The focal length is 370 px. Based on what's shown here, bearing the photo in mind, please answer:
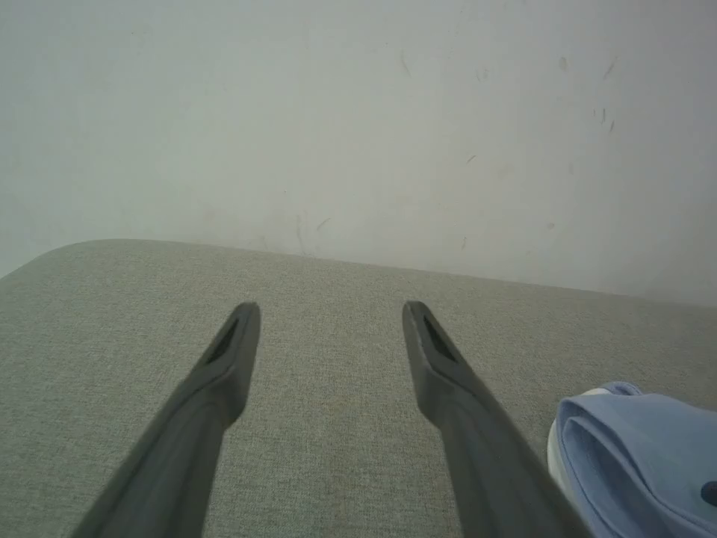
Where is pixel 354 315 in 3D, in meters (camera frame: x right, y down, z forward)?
(-0.004, 0.043, 0.341)

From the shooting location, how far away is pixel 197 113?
0.504 meters

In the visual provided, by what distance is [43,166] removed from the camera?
0.548 meters

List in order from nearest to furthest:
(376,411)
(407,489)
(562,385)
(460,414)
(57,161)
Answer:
(460,414) → (407,489) → (376,411) → (562,385) → (57,161)

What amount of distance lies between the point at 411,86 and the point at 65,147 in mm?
526

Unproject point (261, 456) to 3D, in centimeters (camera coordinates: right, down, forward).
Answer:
(-5.5, 10.5, 20.5)

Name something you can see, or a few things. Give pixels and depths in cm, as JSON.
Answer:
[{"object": "garment", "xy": [653, 447], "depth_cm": 22.6}]

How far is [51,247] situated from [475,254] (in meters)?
0.745

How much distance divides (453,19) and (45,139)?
0.610m

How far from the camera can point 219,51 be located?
46.1 centimetres

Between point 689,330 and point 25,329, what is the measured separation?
0.631 m

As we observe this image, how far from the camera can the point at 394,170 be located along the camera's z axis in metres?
0.543

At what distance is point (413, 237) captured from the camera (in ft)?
1.975

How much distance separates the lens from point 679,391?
30.1 centimetres

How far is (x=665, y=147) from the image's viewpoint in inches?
20.35

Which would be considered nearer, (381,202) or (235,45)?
(235,45)

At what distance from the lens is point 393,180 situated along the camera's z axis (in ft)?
1.808

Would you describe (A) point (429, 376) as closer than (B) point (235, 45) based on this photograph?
Yes
